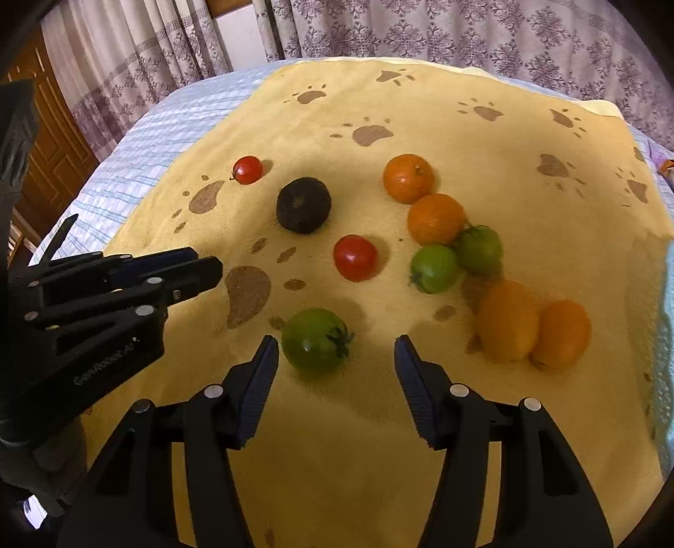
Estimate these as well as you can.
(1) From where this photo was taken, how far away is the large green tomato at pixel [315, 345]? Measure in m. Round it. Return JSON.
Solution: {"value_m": 0.12}
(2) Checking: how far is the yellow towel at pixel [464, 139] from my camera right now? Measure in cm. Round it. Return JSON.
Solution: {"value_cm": 20}
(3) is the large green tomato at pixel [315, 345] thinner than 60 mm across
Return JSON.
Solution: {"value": true}
